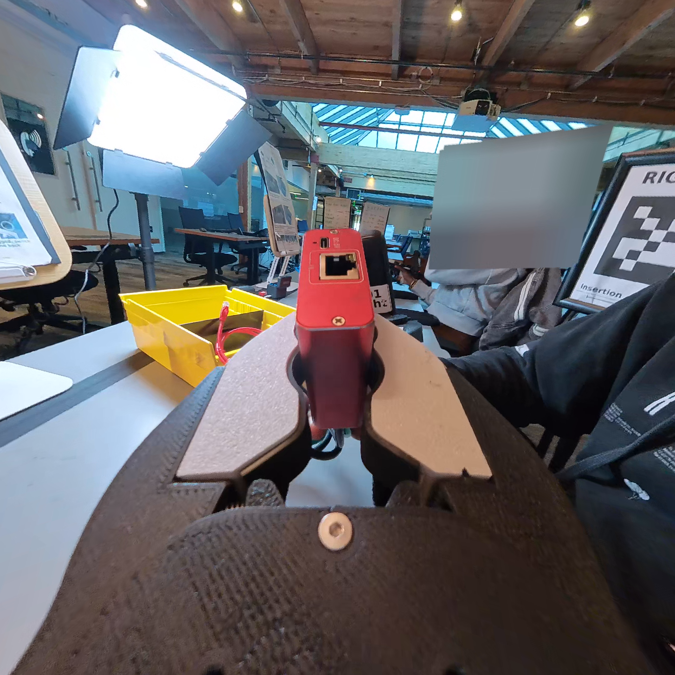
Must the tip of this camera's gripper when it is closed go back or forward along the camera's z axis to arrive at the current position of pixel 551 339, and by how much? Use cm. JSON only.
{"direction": "forward", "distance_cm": 23.8}

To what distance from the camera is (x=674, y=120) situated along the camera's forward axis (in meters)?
3.703

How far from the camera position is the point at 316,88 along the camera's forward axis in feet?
14.637

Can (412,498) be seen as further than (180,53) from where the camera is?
No

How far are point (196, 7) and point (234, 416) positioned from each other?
5335 millimetres

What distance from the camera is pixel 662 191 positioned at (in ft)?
1.675

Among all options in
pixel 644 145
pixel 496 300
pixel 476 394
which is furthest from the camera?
pixel 644 145

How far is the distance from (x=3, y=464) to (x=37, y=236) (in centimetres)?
28.7

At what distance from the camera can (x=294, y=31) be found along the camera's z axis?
3.500 m

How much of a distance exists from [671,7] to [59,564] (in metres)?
4.920

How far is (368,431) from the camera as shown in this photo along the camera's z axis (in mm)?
72

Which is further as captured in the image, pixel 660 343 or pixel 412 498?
pixel 660 343

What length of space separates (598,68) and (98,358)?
216.68 inches

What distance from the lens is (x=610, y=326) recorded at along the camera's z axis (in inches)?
12.58

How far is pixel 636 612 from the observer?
194mm

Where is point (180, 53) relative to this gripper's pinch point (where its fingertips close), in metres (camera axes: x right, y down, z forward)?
(-0.249, -0.441, 0.304)

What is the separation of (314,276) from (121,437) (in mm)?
361

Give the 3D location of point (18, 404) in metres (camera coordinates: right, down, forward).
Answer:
(-0.400, 0.084, 0.356)

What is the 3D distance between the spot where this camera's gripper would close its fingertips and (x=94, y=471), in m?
0.317

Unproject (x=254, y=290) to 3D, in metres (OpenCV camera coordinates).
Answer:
(-0.282, -0.159, 0.957)

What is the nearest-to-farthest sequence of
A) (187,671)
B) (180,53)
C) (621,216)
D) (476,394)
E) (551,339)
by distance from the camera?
(187,671) → (476,394) → (551,339) → (180,53) → (621,216)

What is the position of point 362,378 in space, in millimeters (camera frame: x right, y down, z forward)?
(9, 15, 107)

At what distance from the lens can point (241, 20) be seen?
373.6 cm

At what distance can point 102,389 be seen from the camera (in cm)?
41.1

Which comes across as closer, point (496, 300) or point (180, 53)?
point (180, 53)

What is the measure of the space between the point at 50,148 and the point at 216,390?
5955 mm

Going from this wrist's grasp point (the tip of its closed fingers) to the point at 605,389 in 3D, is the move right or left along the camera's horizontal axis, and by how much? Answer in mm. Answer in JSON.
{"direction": "right", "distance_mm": 311}
